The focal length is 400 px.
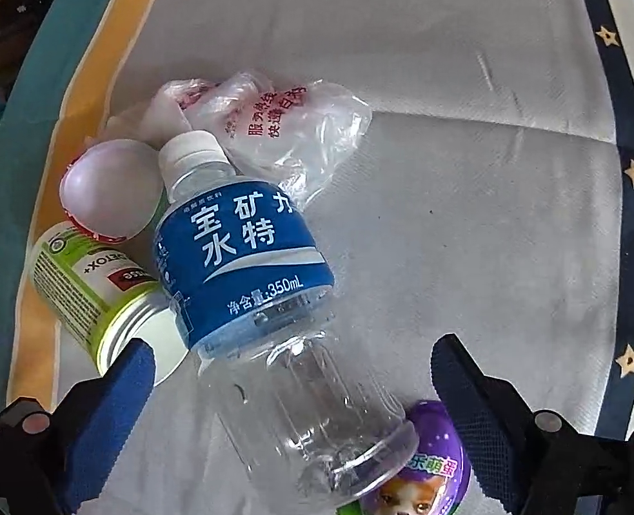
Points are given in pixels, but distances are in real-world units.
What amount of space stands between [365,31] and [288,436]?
201mm

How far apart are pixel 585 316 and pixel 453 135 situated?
0.106 metres

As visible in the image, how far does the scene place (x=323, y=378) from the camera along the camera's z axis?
0.400 ft

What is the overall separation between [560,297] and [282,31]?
0.677 ft

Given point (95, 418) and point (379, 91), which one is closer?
point (95, 418)

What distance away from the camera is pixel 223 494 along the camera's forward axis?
0.577ft

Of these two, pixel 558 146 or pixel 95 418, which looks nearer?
pixel 95 418

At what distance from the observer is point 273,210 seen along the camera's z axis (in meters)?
0.139

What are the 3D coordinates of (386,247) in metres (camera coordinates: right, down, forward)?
(0.031, -0.005, 0.176)

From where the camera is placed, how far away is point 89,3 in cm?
26.1

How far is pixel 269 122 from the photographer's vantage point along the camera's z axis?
16.2 cm

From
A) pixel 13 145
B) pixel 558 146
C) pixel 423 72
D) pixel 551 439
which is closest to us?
pixel 551 439

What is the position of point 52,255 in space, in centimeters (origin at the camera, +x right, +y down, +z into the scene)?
(-12.9, 0.1, 16.3)

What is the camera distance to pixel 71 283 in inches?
6.11

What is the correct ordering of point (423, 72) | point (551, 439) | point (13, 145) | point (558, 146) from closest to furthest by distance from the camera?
point (551, 439)
point (558, 146)
point (423, 72)
point (13, 145)

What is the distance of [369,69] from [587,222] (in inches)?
5.28

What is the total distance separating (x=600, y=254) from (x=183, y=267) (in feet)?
0.587

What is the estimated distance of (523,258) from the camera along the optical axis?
0.526 feet

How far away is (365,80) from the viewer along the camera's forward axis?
0.620 feet

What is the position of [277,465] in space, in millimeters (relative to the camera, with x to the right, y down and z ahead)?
(-12, 68, 115)

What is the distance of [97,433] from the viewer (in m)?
0.074

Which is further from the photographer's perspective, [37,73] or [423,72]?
[37,73]

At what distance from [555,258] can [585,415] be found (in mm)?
76
